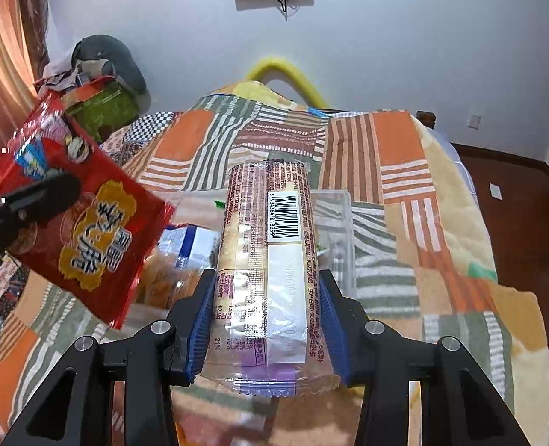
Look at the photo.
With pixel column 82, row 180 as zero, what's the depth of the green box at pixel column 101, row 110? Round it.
113 cm
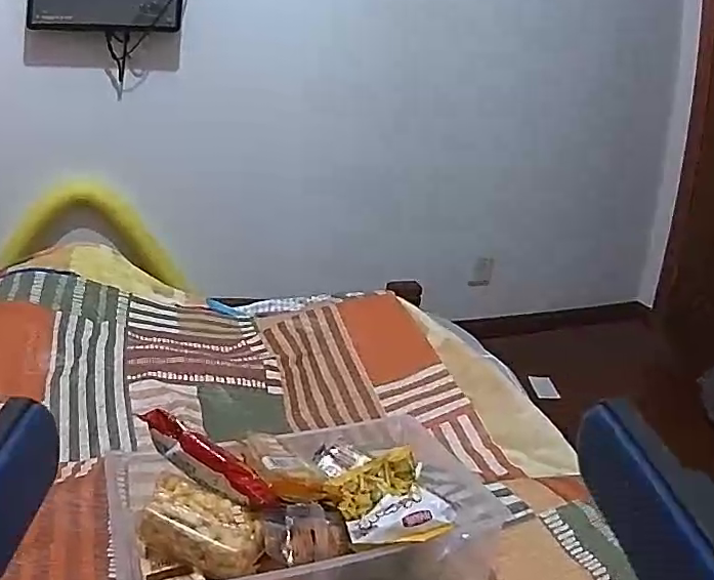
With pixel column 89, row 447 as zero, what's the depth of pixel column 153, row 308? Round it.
30 cm
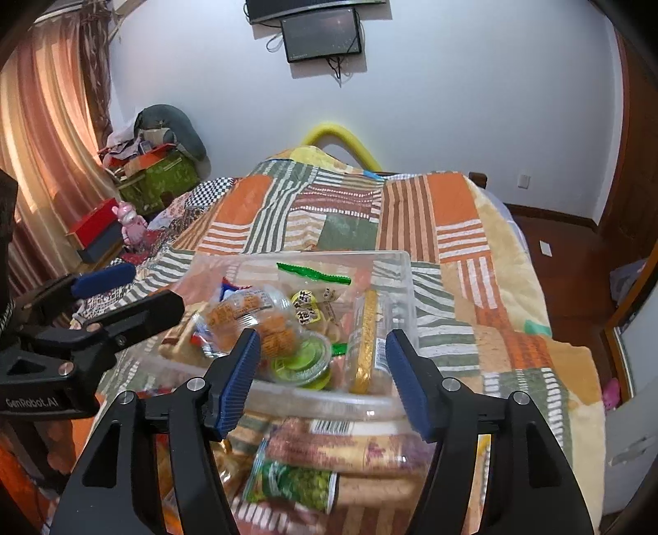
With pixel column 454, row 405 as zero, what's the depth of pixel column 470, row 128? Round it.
103 cm
